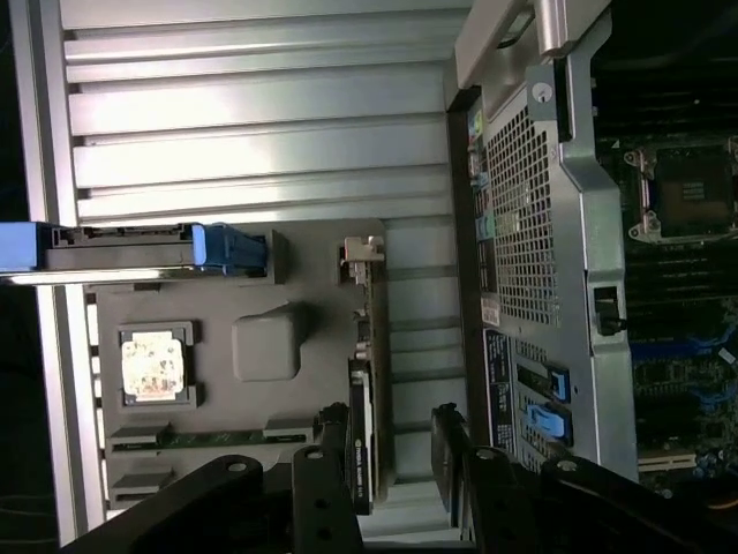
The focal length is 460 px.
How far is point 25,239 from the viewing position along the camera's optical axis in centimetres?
18.6

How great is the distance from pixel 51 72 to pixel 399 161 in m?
0.274

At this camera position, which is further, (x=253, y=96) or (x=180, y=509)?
(x=253, y=96)

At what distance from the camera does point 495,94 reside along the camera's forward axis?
0.284 meters

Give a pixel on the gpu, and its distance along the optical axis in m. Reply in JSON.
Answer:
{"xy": [360, 443], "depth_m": 0.272}

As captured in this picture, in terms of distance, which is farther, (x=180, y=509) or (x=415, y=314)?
(x=415, y=314)

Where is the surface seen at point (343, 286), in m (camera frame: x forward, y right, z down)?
(0.347, -0.019, 0.003)

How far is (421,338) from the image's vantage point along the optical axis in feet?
1.152

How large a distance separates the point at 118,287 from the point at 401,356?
0.221m

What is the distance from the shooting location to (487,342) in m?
0.338

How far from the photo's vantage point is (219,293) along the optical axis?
0.345 metres

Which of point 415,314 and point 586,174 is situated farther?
point 415,314

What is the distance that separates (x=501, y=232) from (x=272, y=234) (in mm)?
149

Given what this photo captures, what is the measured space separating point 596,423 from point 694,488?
23.2 cm

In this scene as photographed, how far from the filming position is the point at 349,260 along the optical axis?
8.86 inches

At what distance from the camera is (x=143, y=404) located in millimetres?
331

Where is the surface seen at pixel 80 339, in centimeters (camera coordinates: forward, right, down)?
(34.6, -22.1, 4.4)

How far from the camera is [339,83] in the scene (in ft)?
1.133
